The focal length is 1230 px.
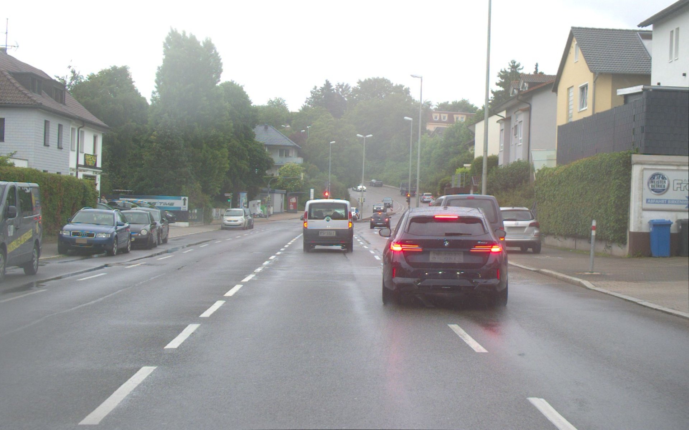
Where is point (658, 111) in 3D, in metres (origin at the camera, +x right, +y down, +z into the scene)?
(9.12, -2.85, 35.48)

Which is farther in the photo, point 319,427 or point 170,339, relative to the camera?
point 170,339

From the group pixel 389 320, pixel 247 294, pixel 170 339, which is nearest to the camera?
pixel 170 339

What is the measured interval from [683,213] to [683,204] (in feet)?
0.77

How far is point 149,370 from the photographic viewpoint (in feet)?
37.4

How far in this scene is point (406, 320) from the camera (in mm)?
17425

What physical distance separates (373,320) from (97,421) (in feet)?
30.3

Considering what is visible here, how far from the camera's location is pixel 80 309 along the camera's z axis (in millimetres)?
17868

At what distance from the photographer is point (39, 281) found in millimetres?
24313

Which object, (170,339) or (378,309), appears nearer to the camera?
(170,339)

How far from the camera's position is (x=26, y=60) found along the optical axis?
3043 inches

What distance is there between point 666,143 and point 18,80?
42.8 m

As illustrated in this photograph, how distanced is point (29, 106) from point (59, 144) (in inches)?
167

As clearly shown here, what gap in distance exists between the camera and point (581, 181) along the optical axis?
42440mm

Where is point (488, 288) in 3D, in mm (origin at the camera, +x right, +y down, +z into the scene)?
(2084, 1106, 17446)

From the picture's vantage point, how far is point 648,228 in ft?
115

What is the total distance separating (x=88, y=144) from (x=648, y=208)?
49.7 m

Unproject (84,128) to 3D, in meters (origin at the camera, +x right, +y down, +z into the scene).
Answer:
(-16.28, -5.13, 77.56)

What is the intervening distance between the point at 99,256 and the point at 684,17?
2570 centimetres

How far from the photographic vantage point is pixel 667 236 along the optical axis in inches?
1361

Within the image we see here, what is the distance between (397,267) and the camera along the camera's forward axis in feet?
57.6

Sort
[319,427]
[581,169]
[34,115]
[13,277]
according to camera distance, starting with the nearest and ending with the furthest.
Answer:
[319,427]
[13,277]
[581,169]
[34,115]

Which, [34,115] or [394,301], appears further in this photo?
[34,115]
